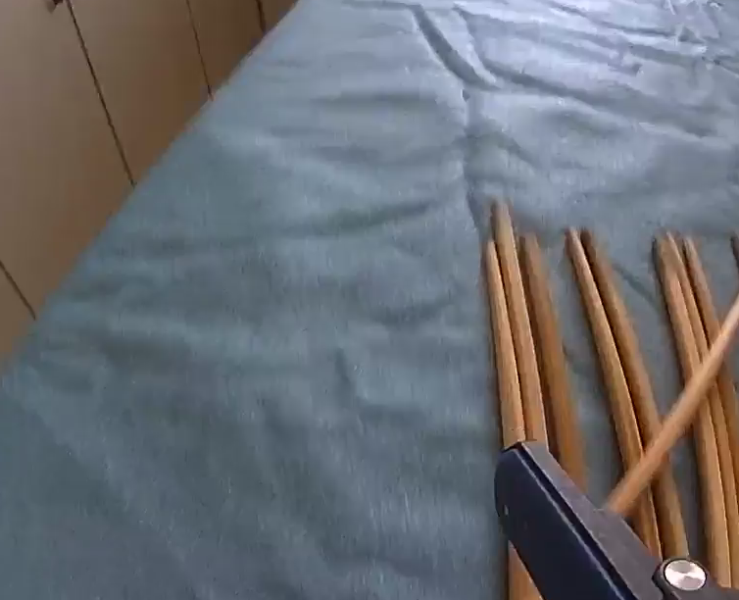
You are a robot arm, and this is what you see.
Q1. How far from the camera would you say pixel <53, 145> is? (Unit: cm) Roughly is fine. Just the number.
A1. 96

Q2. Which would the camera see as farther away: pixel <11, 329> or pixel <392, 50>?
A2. pixel <11, 329>

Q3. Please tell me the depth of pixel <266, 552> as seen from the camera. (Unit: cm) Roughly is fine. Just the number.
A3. 17

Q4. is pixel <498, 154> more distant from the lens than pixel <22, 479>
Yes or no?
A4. Yes.

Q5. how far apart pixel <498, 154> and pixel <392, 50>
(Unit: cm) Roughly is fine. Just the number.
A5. 11

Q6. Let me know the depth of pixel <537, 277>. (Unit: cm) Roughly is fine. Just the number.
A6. 23

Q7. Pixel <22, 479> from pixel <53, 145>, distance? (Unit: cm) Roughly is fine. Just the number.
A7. 97

